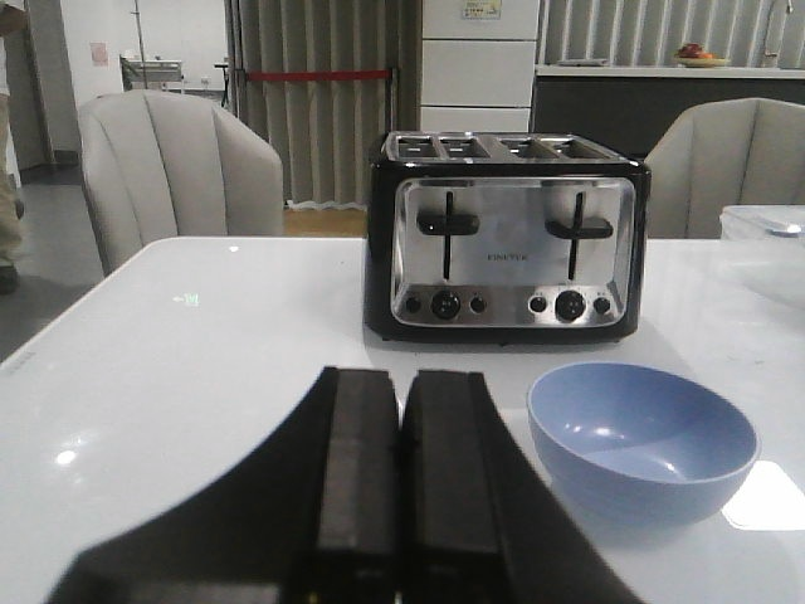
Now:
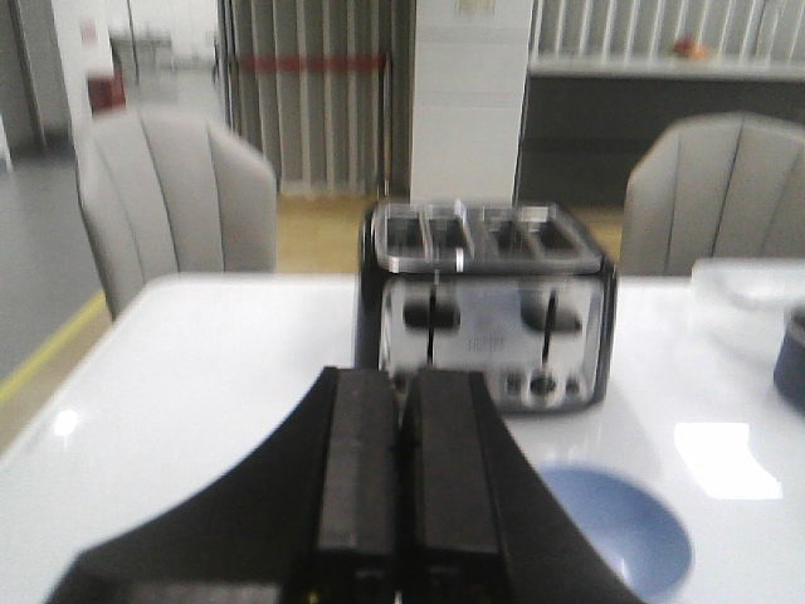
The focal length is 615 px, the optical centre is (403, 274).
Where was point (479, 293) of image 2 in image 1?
[500, 196]
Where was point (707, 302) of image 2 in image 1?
[740, 243]
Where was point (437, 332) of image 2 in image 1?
[454, 246]
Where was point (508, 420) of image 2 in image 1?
[532, 346]
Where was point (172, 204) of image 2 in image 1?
[177, 188]
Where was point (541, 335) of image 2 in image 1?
[567, 244]
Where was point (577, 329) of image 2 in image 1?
[607, 236]
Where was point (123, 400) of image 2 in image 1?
[115, 330]
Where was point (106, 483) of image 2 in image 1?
[91, 401]
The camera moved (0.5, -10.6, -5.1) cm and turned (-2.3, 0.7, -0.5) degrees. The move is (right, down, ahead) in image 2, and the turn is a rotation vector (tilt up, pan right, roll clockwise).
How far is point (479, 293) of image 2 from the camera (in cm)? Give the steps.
In image 1: (500, 196)
Lens distortion: small
Corrected for the turn = (500, 196) rotated by (2.3, -0.7, 0.5) degrees = (494, 172)
Disparity in y = 172 - 293 = -121 px
Pixels from centre = 172 - 274 = -102 px
Depth = (focal length * move down - pixels from centre * move ahead) / disparity = (615 * (-10.6) - (-102) * (-5.1)) / (-121) = (-6519 - 520.2) / (-121) = -7039.2 / (-121) = 58.2 cm
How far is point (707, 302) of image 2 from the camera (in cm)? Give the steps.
In image 1: (740, 243)
Lens distortion: small
Corrected for the turn = (740, 243) rotated by (2.3, -0.7, 0.5) degrees = (732, 221)
Disparity in y = 221 - 302 = -81 px
Pixels from centre = 221 - 274 = -53 px
Depth = (focal length * move down - pixels from centre * move ahead) / disparity = (615 * (-10.6) - (-53) * (-5.1)) / (-81) = (-6519 - 270.3) / (-81) = -6789.3 / (-81) = 83.8 cm
